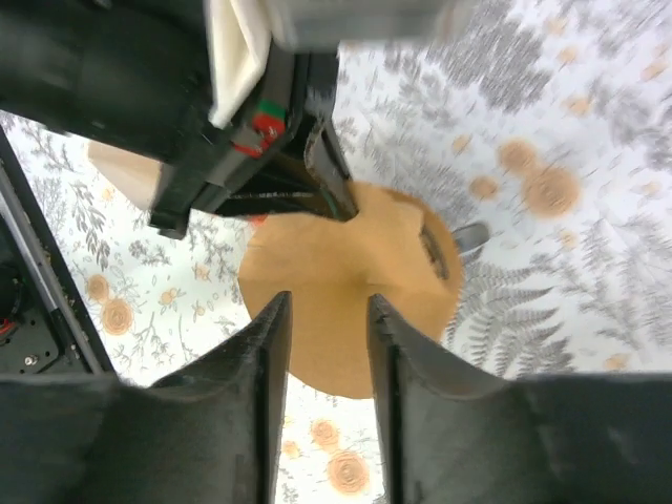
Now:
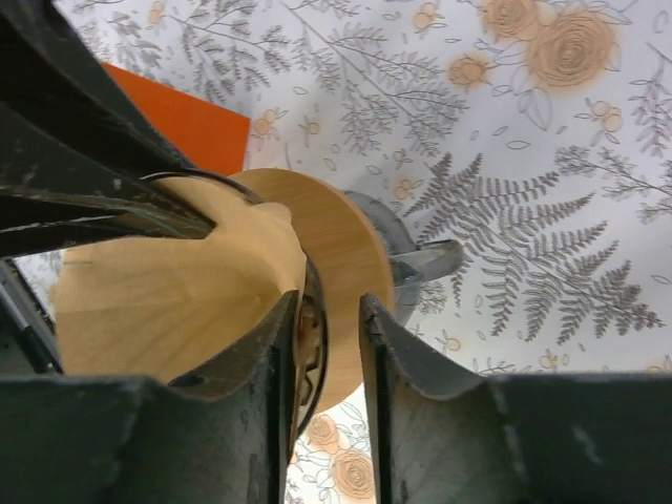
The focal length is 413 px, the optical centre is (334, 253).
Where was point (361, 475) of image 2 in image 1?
[351, 472]
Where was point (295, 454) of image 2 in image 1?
[297, 450]
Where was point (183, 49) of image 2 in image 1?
hidden
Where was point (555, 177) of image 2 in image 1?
[528, 273]
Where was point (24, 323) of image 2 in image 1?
[53, 305]
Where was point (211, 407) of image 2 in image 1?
on the gripper
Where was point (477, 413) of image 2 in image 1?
on the gripper
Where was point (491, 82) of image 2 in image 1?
[497, 200]
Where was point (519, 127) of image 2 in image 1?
[510, 234]
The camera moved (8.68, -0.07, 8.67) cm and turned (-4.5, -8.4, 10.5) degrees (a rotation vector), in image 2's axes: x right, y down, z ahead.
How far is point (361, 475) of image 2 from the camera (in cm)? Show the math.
In image 1: (351, 472)
Lens distortion: small
With the camera's turn undone = (351, 472) rotated by (4.5, 8.4, -10.5) degrees = (447, 425)
Shift in x = 447 − 361 = 86 px
Pixels from centre = 447 − 334 = 113 px
Depth = (focal length × move right − pixels from centre × move ahead) / shift = (413 × 8.68 − 113 × 8.67) / 86 = (3584.84 − 979.71) / 86 = 2605.13 / 86 = 30.3 cm
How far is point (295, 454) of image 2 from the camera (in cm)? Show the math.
In image 1: (297, 450)
Lens distortion: small
With the camera's turn undone = (297, 450) rotated by (4.5, 8.4, -10.5) degrees = (390, 410)
Shift in x = 390 − 295 = 95 px
Pixels from centre = 390 − 334 = 56 px
Depth = (focal length × move right − pixels from centre × move ahead) / shift = (413 × 8.68 − 56 × 8.67) / 95 = (3584.84 − 485.52) / 95 = 3099.32 / 95 = 32.6 cm
